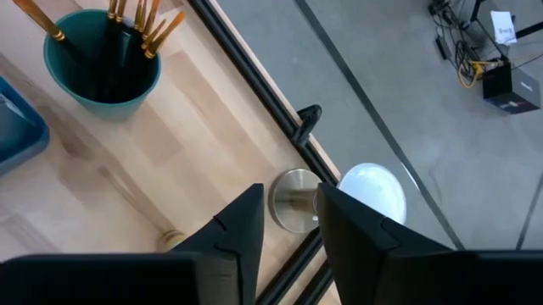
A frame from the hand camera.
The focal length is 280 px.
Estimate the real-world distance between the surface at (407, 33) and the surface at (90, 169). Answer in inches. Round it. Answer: ~91 inches
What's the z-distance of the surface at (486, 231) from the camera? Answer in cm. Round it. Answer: Around 217 centimeters.
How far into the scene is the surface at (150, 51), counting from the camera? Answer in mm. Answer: It's roughly 247 millimeters from the lens.
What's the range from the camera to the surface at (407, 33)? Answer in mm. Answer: I'd estimate 2058 millimeters.
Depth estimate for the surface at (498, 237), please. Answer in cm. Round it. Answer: The depth is 223 centimeters.
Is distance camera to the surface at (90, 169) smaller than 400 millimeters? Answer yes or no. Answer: yes
